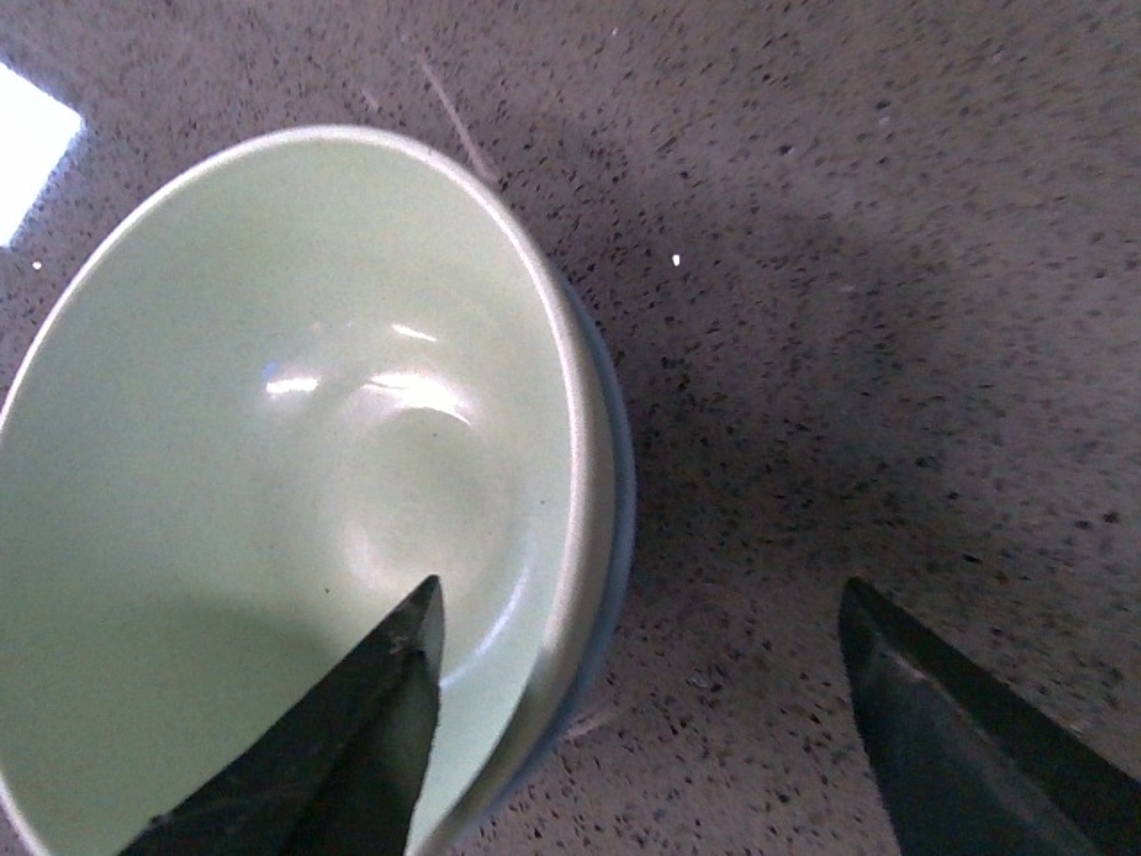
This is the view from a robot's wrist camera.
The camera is 170 mm above the tabletop.
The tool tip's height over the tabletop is 70 mm.
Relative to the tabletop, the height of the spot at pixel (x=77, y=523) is 54 mm.
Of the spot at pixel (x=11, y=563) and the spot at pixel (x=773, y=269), the spot at pixel (x=11, y=563) is higher.
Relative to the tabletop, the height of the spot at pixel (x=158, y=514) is 39 mm.
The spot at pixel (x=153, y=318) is 56 mm above the tabletop.
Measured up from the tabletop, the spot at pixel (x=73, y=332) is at 67 mm.
